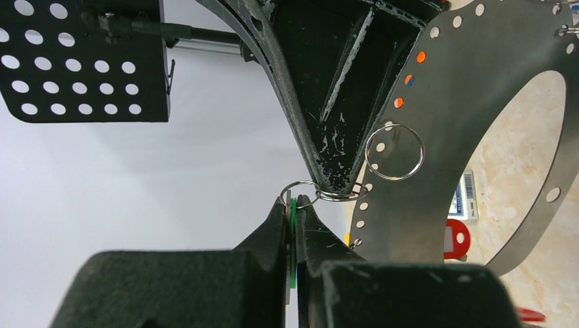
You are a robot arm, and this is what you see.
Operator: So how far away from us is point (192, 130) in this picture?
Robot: 80.5 cm.
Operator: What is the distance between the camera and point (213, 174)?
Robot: 77.7 cm.
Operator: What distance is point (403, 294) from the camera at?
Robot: 3.1 cm.
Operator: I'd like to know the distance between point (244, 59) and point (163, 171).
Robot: 38.9 cm.
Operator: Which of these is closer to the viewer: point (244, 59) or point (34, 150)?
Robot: Point (244, 59).
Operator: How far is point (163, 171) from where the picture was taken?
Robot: 74.8 cm.
